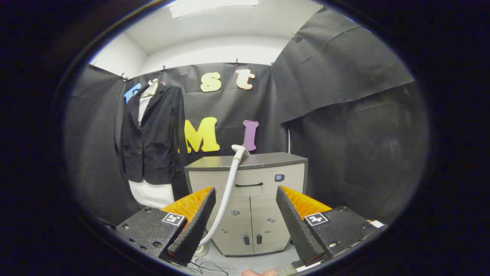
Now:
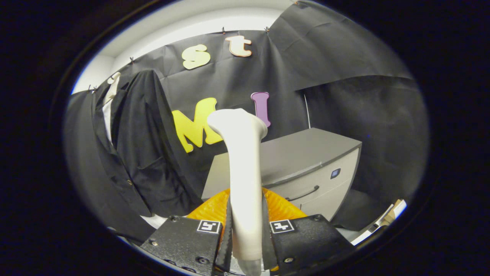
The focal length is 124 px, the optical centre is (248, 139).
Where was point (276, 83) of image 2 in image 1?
[267, 115]
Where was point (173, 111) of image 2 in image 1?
[186, 120]
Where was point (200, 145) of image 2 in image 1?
[196, 150]
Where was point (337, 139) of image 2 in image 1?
[293, 157]
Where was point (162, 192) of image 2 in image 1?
[161, 162]
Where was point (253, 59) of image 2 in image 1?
[252, 92]
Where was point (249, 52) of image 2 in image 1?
[251, 85]
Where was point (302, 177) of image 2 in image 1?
[247, 170]
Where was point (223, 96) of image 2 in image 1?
[222, 119]
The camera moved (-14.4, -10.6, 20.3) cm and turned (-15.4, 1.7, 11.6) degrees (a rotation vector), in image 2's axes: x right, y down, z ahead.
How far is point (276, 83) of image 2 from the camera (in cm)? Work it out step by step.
Same point in image 1: (267, 115)
Lens distortion: too large to triangulate
Depth by eye ≈ 74.3 cm
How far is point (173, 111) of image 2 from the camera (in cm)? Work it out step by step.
Same point in image 1: (186, 120)
Lens distortion: too large to triangulate
Depth by eye ≈ 61.2 cm
